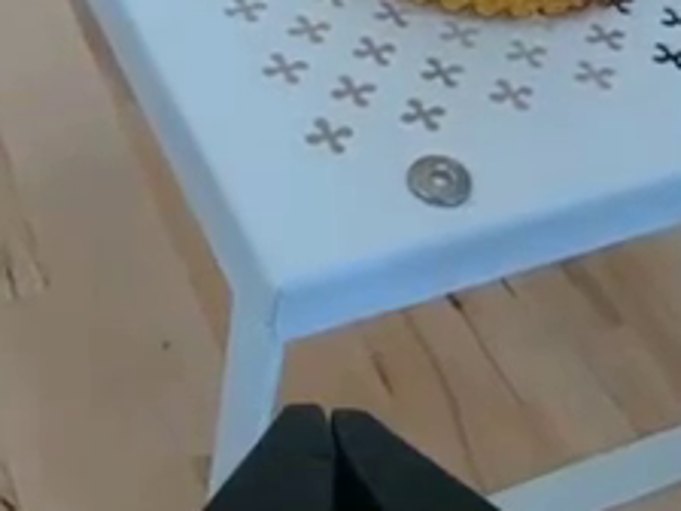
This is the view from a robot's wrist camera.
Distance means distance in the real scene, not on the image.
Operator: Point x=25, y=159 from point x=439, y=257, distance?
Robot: 9.5 inches
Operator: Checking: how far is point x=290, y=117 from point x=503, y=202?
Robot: My estimate is 1.3 inches.
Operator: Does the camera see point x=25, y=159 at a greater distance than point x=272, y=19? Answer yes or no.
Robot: Yes.
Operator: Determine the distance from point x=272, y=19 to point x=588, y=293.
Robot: roughly 8.2 inches
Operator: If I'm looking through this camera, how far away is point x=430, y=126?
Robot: Close to 6.0 inches.
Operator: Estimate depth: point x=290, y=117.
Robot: About 5.8 inches from the camera.
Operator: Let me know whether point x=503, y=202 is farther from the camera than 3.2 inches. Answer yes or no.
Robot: Yes.
